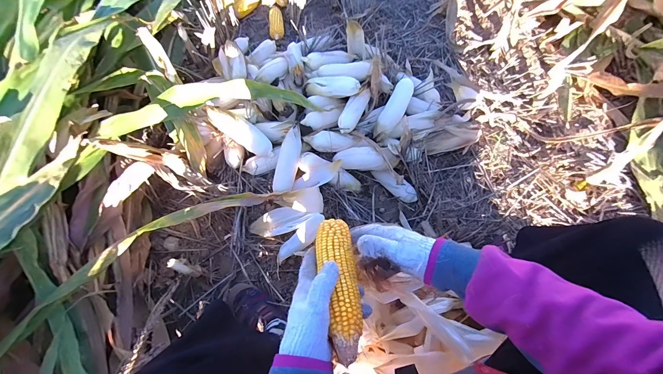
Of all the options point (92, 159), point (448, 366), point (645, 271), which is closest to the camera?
point (645, 271)

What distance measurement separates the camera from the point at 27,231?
2.082 ft

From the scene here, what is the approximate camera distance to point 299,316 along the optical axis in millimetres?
346

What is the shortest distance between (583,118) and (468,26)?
555 mm

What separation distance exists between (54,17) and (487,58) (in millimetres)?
1381

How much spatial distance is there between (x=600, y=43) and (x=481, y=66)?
456mm

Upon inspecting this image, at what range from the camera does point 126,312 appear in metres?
0.691

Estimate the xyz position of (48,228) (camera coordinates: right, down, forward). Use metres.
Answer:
(-0.667, 0.098, 0.685)

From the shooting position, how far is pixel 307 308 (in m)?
0.348

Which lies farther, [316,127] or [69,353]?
[316,127]

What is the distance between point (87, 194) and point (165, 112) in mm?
309

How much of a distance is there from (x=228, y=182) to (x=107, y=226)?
32.4cm

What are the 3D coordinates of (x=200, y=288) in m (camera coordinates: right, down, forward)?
(-0.361, 0.280, 0.801)

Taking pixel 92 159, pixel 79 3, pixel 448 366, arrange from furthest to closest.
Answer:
pixel 79 3
pixel 92 159
pixel 448 366

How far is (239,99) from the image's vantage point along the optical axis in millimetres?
914

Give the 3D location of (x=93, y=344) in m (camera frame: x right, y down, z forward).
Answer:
(-0.514, 0.339, 0.627)

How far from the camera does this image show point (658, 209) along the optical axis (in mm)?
811

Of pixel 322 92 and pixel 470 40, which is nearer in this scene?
pixel 322 92

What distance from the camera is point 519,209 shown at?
0.827 meters

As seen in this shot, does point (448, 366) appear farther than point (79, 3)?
No

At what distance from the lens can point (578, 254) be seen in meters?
0.418

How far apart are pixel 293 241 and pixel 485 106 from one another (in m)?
0.752

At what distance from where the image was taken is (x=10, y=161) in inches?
22.88
